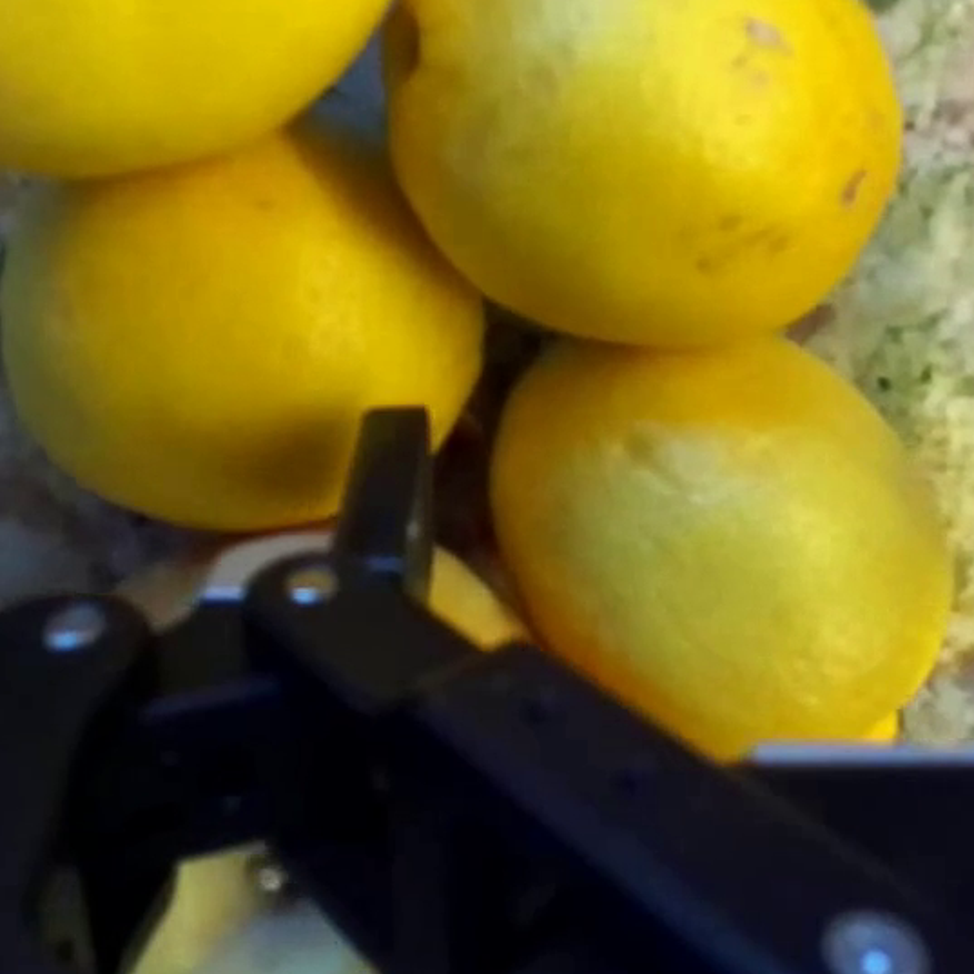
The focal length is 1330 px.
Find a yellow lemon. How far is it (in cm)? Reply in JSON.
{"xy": [641, 86], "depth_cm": 14.3}
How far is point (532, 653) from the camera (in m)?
0.098
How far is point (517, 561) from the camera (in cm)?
18.2
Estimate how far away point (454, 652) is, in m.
0.101
